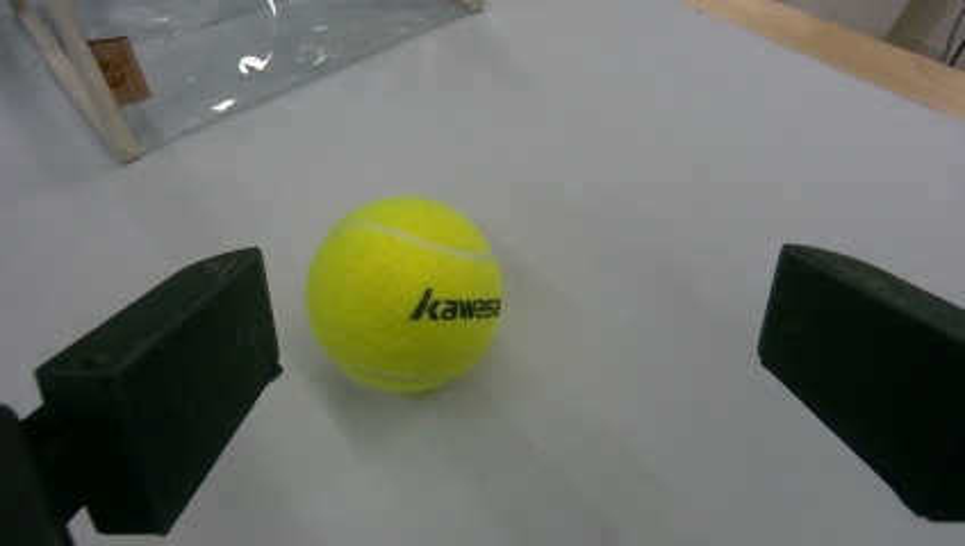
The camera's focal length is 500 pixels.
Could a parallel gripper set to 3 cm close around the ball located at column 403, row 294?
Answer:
No.
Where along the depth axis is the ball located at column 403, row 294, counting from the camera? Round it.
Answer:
14 cm.
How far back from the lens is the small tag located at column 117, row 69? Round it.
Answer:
24 cm.
